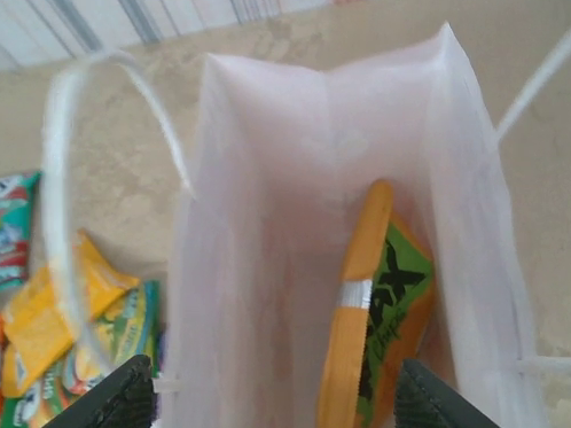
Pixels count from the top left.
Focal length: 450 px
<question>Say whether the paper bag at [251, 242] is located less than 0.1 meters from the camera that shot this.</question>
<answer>no</answer>
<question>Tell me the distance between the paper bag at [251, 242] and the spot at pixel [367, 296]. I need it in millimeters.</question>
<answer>78</answer>
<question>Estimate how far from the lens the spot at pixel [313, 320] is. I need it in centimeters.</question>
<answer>41.3</answer>
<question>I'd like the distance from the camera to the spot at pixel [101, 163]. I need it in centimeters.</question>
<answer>54.6</answer>
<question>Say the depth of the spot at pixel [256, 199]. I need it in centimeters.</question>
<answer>28.9</answer>
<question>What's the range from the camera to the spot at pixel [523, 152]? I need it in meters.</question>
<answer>0.444</answer>
